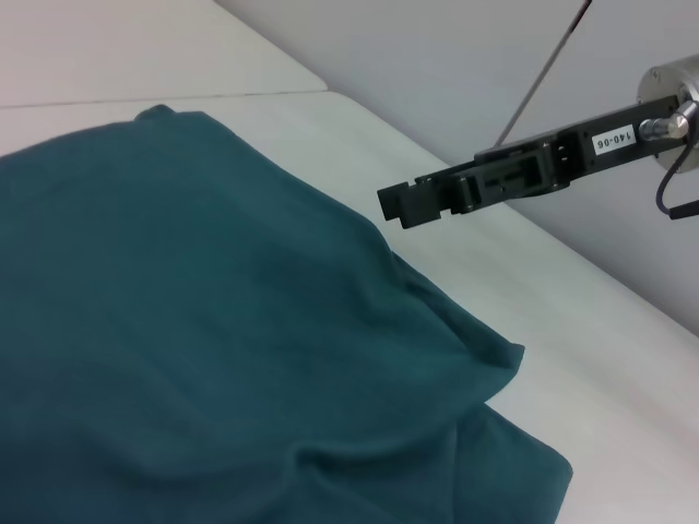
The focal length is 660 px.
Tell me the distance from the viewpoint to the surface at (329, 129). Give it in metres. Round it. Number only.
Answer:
0.63
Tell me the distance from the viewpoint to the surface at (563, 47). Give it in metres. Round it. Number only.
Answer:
0.65
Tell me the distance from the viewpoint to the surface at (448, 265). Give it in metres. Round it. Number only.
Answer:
0.51
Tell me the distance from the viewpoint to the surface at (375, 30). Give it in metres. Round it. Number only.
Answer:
0.73
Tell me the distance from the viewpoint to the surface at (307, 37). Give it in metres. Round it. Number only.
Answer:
0.77
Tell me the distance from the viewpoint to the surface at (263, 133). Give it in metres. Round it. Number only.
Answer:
0.55
